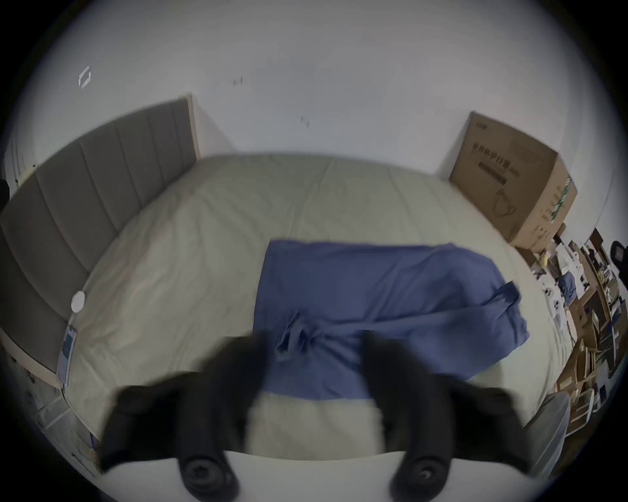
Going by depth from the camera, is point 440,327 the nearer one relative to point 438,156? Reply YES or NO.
YES.
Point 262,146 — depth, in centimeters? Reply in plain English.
Its depth is about 84.7 cm.
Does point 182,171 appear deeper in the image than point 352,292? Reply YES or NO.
YES.
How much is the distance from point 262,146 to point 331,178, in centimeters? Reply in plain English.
Just about 48.2 cm.
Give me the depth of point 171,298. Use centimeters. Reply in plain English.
Roughly 26.6 cm from the viewpoint.
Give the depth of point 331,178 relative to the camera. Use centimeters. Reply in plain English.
64.0 cm.
